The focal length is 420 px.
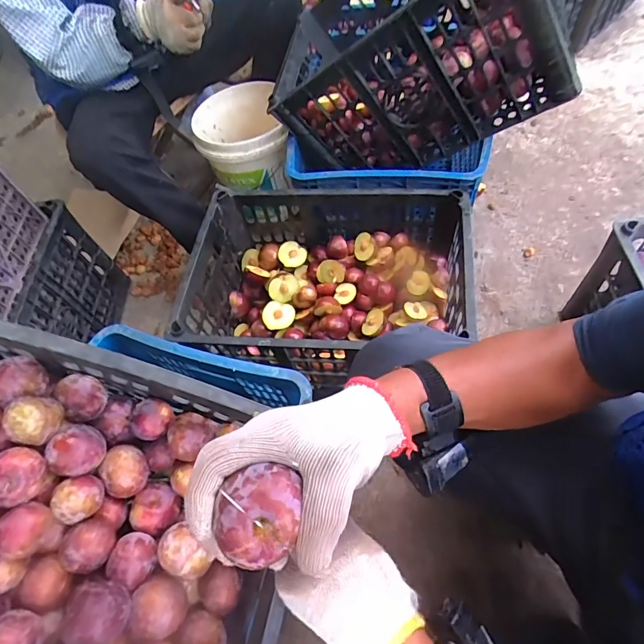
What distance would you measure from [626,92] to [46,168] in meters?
1.779

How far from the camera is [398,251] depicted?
833 millimetres

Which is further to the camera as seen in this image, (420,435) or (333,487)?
(420,435)

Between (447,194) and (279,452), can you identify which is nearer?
(279,452)

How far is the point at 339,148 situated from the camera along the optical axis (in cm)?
87.9

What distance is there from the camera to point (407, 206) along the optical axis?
0.803m

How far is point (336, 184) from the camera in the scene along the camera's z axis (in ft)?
2.611

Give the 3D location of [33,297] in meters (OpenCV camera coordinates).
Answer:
(-0.553, -0.048, 0.804)

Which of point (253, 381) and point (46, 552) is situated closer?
point (46, 552)

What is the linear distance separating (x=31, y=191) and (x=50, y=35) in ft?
2.095

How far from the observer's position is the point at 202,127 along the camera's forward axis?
111.1 centimetres

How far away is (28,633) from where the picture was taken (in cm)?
38.0

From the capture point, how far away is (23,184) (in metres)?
1.315

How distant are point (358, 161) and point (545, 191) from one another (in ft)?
1.784

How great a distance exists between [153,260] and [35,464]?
83.3 centimetres

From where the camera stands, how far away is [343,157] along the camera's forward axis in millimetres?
896

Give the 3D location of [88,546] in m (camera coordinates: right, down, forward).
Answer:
(-0.240, 0.231, 0.432)

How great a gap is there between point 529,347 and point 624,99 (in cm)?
127.6

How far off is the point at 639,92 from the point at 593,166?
328mm

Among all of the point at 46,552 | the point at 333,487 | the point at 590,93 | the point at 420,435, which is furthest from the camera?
the point at 590,93

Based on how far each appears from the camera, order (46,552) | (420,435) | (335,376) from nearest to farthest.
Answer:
(420,435)
(46,552)
(335,376)

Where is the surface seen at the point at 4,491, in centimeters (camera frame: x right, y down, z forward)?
(-29.8, 15.9, 39.5)

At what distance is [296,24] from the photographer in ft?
3.278
